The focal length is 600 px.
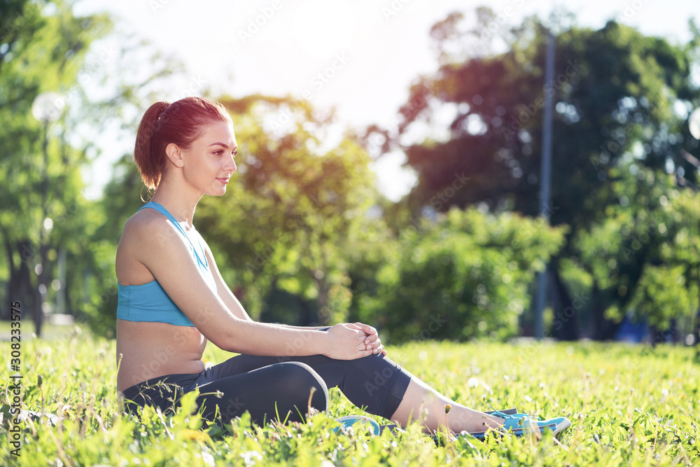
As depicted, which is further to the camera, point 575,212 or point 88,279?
point 88,279

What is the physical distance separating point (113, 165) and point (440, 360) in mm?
13961

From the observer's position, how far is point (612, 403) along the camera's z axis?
3.52 metres

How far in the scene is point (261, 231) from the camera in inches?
555

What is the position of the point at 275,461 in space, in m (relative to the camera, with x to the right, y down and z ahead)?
(-0.24, 0.73, 1.93)

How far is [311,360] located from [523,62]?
2093cm

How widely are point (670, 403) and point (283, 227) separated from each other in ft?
35.2

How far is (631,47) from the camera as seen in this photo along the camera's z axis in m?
21.1

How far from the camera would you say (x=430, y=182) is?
71.2 feet

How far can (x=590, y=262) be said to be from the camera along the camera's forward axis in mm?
23984

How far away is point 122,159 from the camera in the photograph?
16.4 meters

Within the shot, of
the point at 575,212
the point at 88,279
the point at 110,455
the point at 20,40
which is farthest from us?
the point at 88,279

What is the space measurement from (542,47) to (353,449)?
2186cm

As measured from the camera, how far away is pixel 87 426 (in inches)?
82.2

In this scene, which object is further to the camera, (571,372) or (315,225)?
(315,225)

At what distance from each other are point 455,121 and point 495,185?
305 centimetres

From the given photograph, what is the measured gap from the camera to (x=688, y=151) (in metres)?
18.8

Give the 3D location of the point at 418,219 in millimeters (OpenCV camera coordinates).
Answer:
(1655, -336, 14406)

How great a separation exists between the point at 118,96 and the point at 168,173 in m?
11.9

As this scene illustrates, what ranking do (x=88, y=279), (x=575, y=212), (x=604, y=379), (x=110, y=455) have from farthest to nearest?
1. (x=88, y=279)
2. (x=575, y=212)
3. (x=604, y=379)
4. (x=110, y=455)

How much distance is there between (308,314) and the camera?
35781 millimetres

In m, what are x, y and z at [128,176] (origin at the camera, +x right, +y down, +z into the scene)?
(-6.63, -1.70, 17.97)

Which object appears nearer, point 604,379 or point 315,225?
point 604,379
